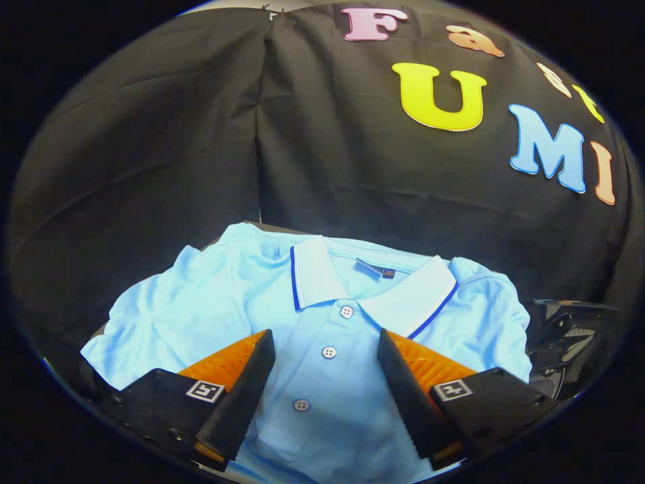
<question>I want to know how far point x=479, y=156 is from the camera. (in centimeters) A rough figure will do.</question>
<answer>53</answer>
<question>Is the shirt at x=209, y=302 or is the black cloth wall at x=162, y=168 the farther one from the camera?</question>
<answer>black cloth wall</answer>
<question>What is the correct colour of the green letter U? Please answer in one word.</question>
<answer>Yellow</answer>
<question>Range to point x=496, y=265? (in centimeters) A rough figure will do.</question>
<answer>63</answer>
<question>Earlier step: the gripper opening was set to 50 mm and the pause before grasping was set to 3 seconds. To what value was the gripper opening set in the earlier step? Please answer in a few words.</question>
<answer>50 mm</answer>
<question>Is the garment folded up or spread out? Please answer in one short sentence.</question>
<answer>The garment is spread out.</answer>
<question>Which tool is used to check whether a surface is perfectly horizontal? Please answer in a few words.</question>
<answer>A spirit level</answer>
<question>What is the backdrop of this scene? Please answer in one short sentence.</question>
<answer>The backdrop is black fabric with colourful letters on it.</answer>
